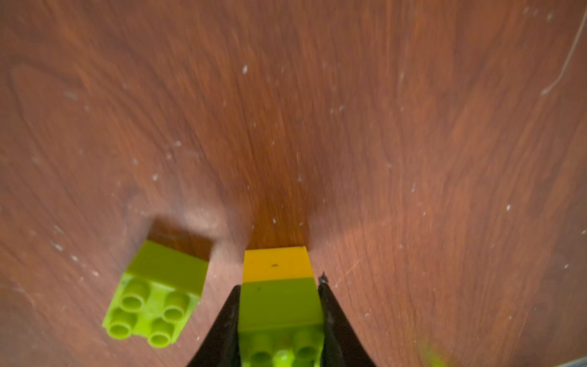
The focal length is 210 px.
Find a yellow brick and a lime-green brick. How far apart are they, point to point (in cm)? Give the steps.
Yellow brick: at (270, 264), depth: about 9.4 cm
Lime-green brick: at (157, 294), depth: about 8.3 cm
Gap across the image: about 4.5 cm
Depth gap = 9.4 - 8.3 = 1.1 cm
Total distance = sqrt(gap across the image^2 + depth gap^2) = sqrt(4.5^2 + 1.1^2) = 4.6 cm
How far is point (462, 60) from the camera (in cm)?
8.2
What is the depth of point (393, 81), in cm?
8.2
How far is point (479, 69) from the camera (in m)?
0.085
